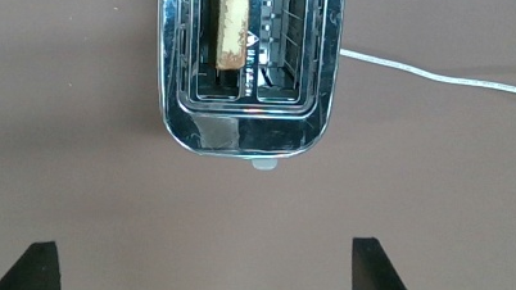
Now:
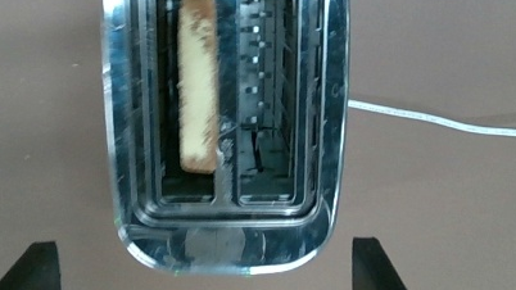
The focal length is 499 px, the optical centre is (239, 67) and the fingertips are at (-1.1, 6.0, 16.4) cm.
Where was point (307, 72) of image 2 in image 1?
[313, 1]
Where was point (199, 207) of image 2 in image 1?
[226, 103]
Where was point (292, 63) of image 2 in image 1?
out of view
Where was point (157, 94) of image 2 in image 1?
[199, 13]
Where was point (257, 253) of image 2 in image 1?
[268, 142]
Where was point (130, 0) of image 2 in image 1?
out of view
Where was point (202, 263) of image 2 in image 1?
[224, 148]
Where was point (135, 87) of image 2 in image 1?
[183, 7]
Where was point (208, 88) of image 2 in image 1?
[245, 0]
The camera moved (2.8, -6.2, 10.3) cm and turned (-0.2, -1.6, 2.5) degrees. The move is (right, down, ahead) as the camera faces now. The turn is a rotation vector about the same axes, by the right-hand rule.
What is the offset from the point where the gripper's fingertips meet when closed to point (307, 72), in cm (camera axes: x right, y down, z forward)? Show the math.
Same point in image 1: (313, 1)
Lens distortion: small
Corrected for the turn = (313, 1) rotated by (0.2, 1.6, -2.5) degrees = (324, -5)
Disparity in y = -5 − 72 = -77 px
Pixels from centre = -5 − 67 = -72 px
Depth = (focal length × move down − pixels from centre × move ahead) ÷ disparity = (499 × (-6.2) − (-72) × 10.3) ÷ (-77) = (-3093.8 − (-741.6)) ÷ (-77) = -2352.2 ÷ (-77) = 30.5 cm
Right of the camera = (x − centre x) × depth ÷ focal length = (307 − 239) × 30.5 ÷ 499 = 4.2 cm
Down from the camera = (y − centre y) × depth ÷ focal length = (72 − 67) × 30.5 ÷ 499 = 0.3 cm
Offset = (right, down, depth) − fingertips = (4.2, 0.3, 30.5) − (-1.1, 6.0, 16.4) = (5.3, -5.7, 14.1) cm
Between the fingers? no
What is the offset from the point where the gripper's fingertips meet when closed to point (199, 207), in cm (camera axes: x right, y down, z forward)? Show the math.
Same point in image 1: (226, 103)
Lens distortion: small
Corrected for the turn = (226, 103) rotated by (0.2, 1.6, -2.5) degrees = (241, 101)
Disparity in y = 101 − 207 = -106 px
Pixels from centre = 101 − 67 = 34 px
Depth = (focal length × move down − pixels from centre × move ahead) ÷ disparity = (499 × (-6.2) − 34 × 10.3) ÷ (-106) = (-3093.8 − 350.2) ÷ (-106) = -3444 ÷ (-106) = 32.5 cm
Right of the camera = (x − centre x) × depth ÷ focal length = (199 − 239) × 32.5 ÷ 499 = -2.6 cm
Down from the camera = (y − centre y) × depth ÷ focal length = (207 − 67) × 32.5 ÷ 499 = 9.1 cm
Offset = (right, down, depth) − fingertips = (-2.6, 9.1, 32.5) − (-1.1, 6.0, 16.4) = (-1.5, 3.1, 16.1) cm
Between the fingers? no
